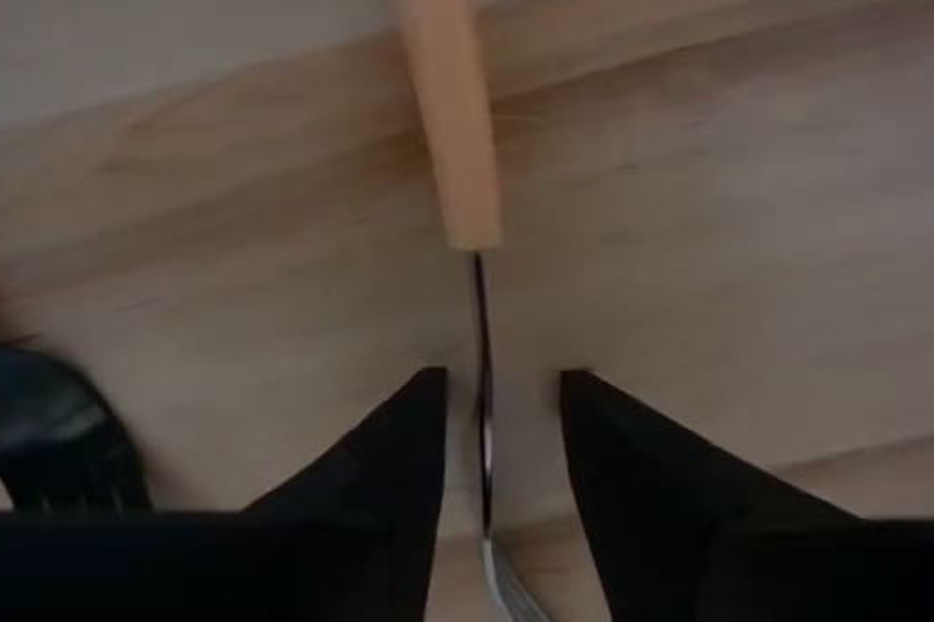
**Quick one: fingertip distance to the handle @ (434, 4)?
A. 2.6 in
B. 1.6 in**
A. 2.6 in

